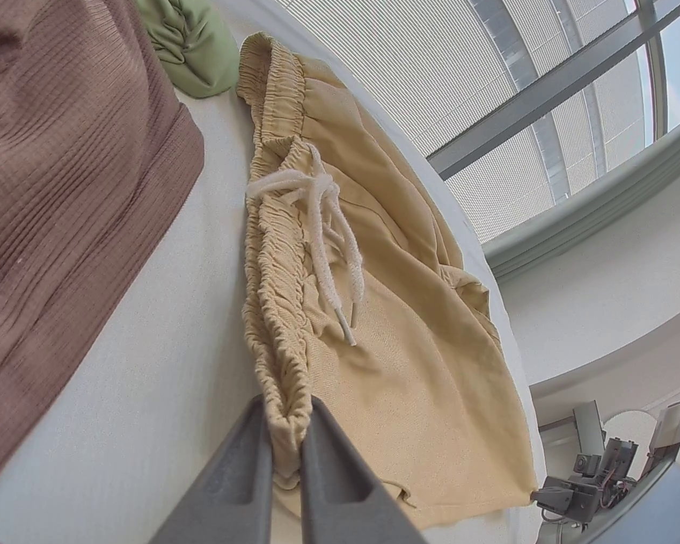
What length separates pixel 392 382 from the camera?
0.603ft

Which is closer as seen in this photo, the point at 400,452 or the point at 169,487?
the point at 169,487

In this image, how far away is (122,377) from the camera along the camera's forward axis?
6.9cm

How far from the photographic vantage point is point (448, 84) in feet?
3.717

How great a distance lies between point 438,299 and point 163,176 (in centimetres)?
23.2

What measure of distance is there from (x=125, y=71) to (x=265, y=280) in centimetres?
10.8

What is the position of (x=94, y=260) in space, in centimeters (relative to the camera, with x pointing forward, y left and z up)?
(6.6, 7.6, 0.2)

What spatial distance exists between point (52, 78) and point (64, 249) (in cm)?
5.5

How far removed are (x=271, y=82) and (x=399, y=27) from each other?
3.843ft

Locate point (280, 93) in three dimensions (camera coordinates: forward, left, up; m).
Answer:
(0.171, 0.038, 0.127)

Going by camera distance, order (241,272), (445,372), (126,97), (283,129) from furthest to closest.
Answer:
(445,372)
(283,129)
(241,272)
(126,97)

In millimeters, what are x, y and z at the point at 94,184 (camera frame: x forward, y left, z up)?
(64, 78, 28)

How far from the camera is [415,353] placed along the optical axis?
0.741 ft

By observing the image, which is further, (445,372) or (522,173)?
(522,173)

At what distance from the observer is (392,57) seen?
1009 mm

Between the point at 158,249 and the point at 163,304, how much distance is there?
24 mm

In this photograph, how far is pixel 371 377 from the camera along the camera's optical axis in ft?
0.530

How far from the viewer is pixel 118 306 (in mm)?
76

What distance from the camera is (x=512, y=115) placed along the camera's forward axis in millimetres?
1178

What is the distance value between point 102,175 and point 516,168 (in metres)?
1.799

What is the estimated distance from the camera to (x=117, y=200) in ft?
0.245

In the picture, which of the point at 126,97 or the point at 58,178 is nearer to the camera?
the point at 58,178

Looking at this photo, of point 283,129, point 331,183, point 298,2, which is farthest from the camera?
point 298,2
